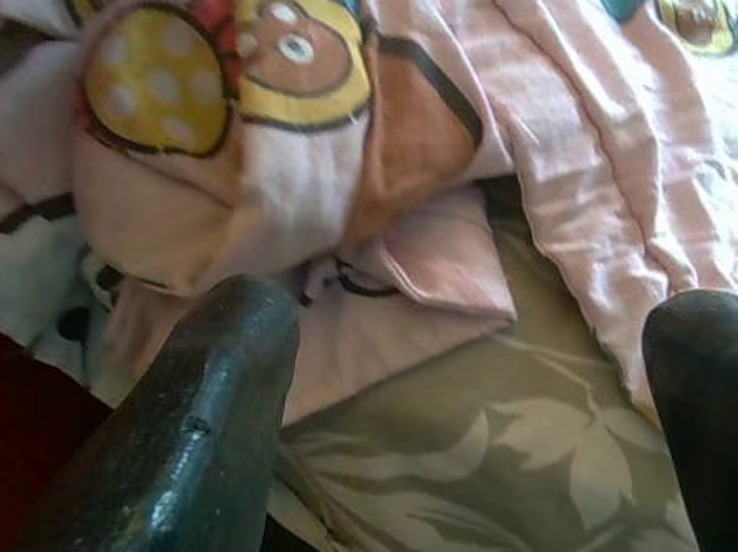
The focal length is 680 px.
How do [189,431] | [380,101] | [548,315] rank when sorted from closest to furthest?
[189,431] < [380,101] < [548,315]

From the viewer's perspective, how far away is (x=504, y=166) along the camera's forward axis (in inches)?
11.82

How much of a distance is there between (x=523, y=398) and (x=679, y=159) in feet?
0.54

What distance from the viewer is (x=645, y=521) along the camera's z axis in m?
0.30

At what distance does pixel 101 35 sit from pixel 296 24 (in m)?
0.09

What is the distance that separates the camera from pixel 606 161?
1.057 feet

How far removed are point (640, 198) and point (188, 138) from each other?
0.21 meters

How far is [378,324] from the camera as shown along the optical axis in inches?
11.96

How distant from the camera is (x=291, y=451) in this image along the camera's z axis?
355 mm

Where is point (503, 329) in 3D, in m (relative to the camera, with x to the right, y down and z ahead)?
(0.064, 0.025, 0.312)

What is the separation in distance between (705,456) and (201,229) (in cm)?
21.3

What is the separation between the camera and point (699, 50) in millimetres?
424

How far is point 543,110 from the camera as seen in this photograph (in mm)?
310

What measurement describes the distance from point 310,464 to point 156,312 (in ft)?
0.41

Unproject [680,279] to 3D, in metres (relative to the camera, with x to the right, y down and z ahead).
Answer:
(0.150, 0.002, 0.309)

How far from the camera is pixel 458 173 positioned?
29.1cm

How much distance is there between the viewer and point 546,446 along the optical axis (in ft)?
1.00

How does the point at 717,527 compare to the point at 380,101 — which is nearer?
the point at 717,527

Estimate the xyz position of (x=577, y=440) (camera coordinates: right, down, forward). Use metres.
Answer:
(0.097, 0.076, 0.301)

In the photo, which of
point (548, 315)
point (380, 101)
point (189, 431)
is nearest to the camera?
point (189, 431)

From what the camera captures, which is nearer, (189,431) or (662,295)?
(189,431)

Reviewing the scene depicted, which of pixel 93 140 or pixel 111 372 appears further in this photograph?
pixel 111 372

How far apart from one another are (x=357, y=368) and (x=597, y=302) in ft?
0.38
